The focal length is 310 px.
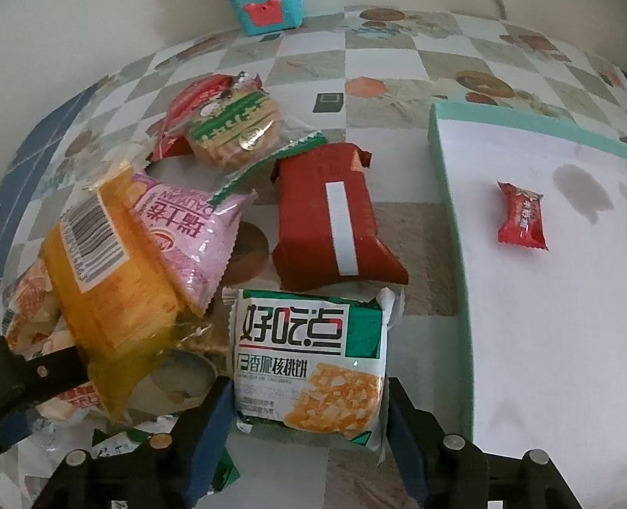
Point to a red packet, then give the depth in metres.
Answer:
(333,220), 0.126 metres

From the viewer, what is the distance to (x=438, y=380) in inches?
4.51

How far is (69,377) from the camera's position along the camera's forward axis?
8.8 centimetres

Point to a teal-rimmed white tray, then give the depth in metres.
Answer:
(447, 190), 0.124 metres

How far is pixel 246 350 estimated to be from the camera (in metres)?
0.106

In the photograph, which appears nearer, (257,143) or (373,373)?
(373,373)

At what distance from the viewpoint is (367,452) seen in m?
0.106

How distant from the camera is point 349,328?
0.335 ft

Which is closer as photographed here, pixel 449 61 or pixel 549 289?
pixel 549 289

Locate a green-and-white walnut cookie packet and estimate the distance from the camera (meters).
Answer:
(310,363), 0.100 meters

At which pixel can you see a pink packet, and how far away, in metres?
(189, 229), 0.134 metres

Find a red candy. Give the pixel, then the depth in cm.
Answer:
(521,217), 12.5 cm

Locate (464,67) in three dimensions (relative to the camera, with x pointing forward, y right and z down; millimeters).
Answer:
(207, 130, -169)

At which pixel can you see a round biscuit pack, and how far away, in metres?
[234,125], 0.144 metres

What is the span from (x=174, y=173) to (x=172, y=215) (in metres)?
0.079

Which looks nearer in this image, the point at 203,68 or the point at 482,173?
the point at 482,173

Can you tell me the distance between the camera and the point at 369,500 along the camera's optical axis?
96 millimetres

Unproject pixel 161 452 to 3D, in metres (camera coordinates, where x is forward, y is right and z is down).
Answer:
(0.060, -0.040, 0.051)

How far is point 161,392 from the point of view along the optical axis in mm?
132

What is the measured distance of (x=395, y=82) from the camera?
0.203m

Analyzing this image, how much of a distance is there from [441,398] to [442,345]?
0.023 metres

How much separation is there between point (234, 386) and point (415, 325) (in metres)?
0.080

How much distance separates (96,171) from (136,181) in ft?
0.304
